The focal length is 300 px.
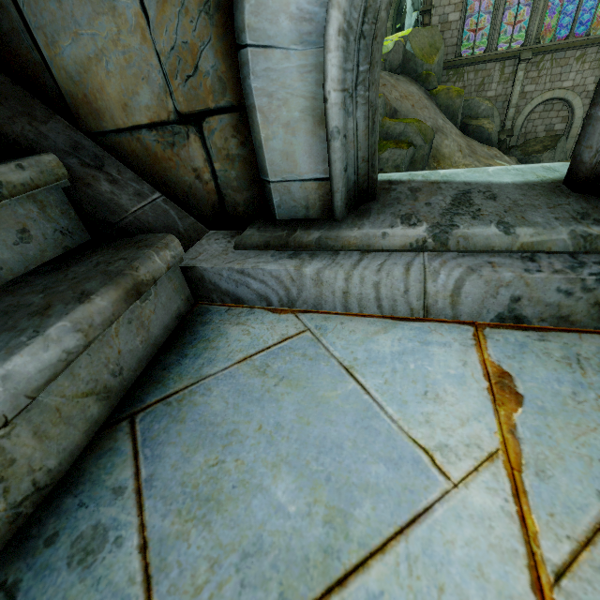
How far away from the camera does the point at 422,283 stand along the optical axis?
793 mm

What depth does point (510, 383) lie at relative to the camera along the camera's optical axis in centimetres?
66

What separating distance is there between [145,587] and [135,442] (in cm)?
27

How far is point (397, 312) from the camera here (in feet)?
2.86

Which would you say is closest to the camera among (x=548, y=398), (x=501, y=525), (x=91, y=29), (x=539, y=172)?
(x=501, y=525)

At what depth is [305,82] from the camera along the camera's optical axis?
83 centimetres

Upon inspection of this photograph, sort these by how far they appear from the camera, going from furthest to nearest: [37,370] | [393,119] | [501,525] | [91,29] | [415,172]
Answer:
[393,119] → [415,172] → [91,29] → [37,370] → [501,525]

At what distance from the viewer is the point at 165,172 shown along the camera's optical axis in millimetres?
1173

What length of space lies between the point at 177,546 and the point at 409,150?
1868 centimetres

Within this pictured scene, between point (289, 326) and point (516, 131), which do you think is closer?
point (289, 326)

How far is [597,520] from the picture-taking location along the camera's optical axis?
46 cm

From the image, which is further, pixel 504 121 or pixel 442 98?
pixel 504 121

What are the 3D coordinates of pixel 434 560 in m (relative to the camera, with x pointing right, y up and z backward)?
(0.20, -0.39, -0.45)

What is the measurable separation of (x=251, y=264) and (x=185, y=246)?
0.32 meters

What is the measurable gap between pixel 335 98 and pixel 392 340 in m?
0.67

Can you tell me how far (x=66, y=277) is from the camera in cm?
80

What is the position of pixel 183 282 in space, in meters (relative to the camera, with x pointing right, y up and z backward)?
(-0.40, 0.06, -1.02)

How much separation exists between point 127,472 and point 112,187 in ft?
3.00

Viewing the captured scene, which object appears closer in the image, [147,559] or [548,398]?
[147,559]

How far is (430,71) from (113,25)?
79.6ft

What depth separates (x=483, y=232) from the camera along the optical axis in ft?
2.71

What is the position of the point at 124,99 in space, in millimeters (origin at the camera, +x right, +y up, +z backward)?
(-612, 697, -1044)

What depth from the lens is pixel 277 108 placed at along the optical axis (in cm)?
89
